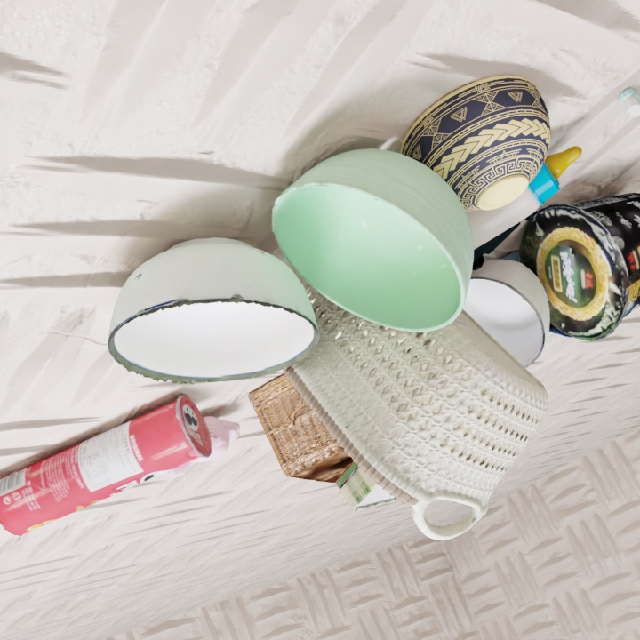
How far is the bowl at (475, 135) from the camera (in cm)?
60.1
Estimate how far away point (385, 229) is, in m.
0.54
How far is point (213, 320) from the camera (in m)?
0.58
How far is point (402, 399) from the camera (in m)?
0.63
